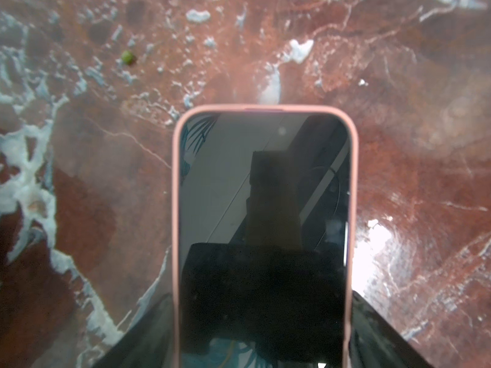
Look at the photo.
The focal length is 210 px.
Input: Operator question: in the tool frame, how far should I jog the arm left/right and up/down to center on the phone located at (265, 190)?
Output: Right 0.3 centimeters, then up 4.5 centimeters.
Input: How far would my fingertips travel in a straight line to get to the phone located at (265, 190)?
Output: Approximately 4.8 centimeters.
